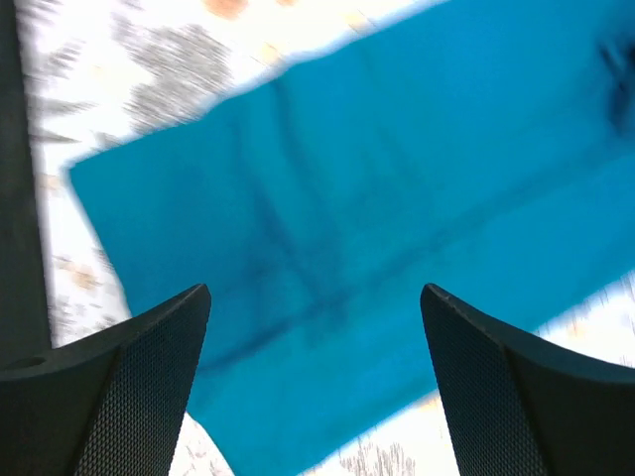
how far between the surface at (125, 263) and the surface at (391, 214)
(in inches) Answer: 6.8 in.
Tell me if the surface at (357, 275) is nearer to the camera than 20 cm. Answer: No.
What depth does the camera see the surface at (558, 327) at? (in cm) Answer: 28.0 cm.
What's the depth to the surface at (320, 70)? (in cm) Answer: 24.6 cm.
